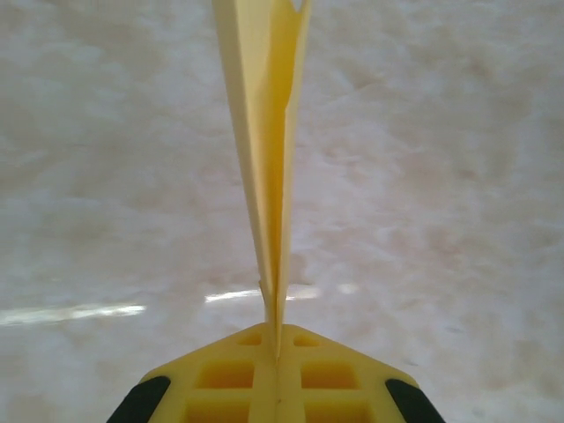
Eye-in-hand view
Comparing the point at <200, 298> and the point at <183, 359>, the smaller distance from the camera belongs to the point at <183, 359>.
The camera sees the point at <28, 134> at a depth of 22.9cm.
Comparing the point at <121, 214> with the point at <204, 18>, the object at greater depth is the point at <204, 18>.
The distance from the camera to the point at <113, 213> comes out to 23.5cm.
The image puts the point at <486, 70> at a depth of 38.4cm.
